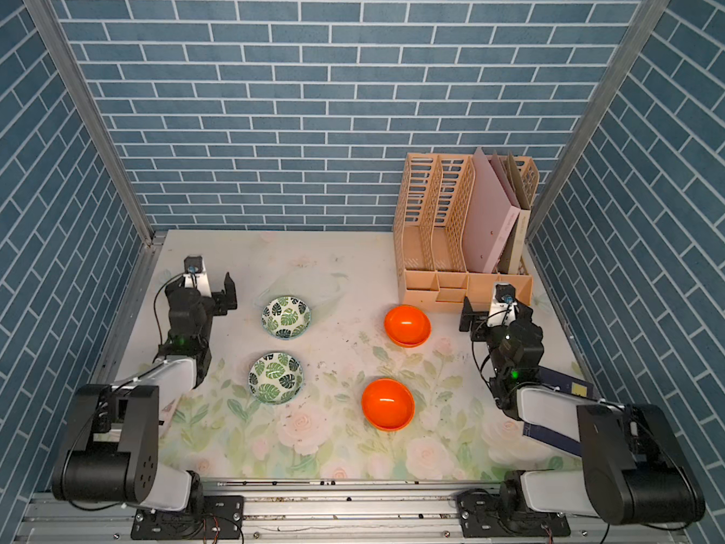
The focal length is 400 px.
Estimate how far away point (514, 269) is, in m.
1.014
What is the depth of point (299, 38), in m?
0.836
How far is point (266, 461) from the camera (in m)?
0.820
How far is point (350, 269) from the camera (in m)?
1.148
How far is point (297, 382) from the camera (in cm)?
89.8
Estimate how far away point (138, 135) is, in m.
1.013
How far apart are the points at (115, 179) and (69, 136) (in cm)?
18.9
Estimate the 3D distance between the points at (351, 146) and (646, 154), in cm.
63.6
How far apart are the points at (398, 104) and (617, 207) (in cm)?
54.9
